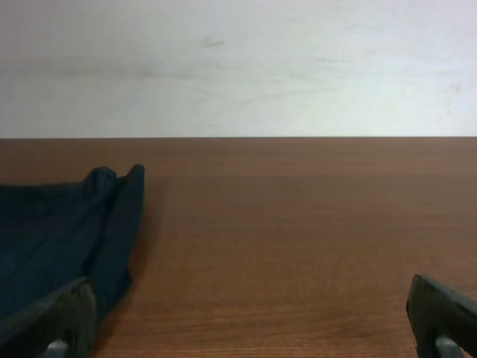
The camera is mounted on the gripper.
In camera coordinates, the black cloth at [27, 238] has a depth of three hundred twenty millimetres.
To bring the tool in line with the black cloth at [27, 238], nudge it left.
